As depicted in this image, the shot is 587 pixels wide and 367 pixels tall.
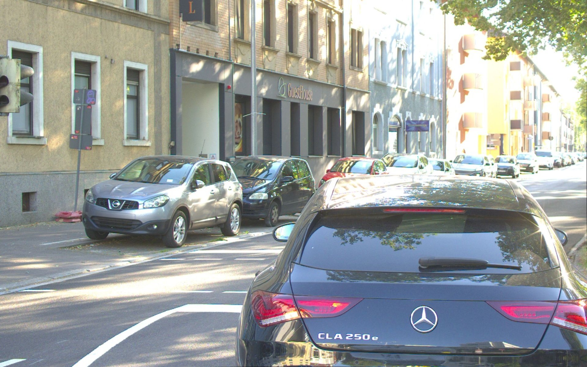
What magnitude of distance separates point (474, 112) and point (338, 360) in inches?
2807

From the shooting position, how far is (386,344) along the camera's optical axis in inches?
169

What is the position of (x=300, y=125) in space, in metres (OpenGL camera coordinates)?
(0.33, 2.03, -39.32)

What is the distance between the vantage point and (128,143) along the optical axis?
26129 millimetres

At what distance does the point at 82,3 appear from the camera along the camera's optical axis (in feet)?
79.1

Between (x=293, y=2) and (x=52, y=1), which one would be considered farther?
(x=293, y=2)

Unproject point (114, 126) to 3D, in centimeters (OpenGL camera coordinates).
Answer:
(-431, 129, -2548)

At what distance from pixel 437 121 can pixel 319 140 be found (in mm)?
15282

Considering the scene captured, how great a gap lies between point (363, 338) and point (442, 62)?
201 ft

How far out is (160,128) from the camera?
91.2ft

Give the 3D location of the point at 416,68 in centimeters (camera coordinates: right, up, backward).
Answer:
(681, 604, -5709)

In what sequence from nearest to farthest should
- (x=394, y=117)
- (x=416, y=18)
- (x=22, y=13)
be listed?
1. (x=22, y=13)
2. (x=394, y=117)
3. (x=416, y=18)

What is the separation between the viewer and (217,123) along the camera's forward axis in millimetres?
32230

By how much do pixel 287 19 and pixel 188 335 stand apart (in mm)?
28899

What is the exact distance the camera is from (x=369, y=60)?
47551 mm

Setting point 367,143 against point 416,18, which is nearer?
point 367,143

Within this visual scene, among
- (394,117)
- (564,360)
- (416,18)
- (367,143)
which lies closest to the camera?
(564,360)

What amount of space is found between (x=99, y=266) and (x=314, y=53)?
25.2m

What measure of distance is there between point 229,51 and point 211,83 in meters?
1.17

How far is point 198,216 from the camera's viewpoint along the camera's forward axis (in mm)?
19177

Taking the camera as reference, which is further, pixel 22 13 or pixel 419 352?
pixel 22 13

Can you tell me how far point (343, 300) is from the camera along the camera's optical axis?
14.5 ft

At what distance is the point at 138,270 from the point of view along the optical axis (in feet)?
50.6
